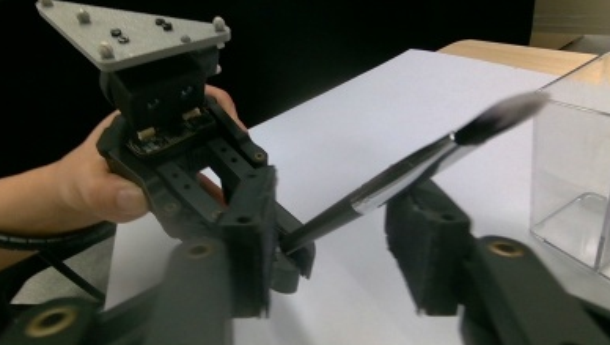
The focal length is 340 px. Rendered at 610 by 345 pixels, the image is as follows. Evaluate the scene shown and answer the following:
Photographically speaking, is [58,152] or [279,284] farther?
[58,152]

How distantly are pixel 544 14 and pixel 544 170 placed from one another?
1.574 meters

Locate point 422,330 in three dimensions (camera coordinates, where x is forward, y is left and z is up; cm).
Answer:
(19.7, -6.8, -9.1)

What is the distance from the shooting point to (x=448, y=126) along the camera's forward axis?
0.350 m

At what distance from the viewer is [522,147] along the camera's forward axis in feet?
0.952

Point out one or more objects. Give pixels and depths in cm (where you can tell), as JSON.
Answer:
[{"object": "makeup brush", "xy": [409, 169], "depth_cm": 8.0}, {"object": "clear compartment organizer", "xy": [584, 180]}]

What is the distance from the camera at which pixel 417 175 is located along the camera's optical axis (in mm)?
81

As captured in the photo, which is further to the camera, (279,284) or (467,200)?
(467,200)

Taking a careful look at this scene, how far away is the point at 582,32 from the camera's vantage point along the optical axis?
129.2 cm

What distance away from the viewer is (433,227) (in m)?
0.076

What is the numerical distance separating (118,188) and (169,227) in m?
0.036

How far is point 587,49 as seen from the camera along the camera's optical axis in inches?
61.59

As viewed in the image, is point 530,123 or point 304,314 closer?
point 304,314

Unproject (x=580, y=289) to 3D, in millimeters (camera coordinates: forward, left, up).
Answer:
(187, -151, -64)

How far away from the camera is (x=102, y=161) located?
0.619ft

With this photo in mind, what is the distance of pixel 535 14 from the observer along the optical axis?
139.8cm

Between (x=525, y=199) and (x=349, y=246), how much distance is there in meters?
0.132

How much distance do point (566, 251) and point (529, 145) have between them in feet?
0.379
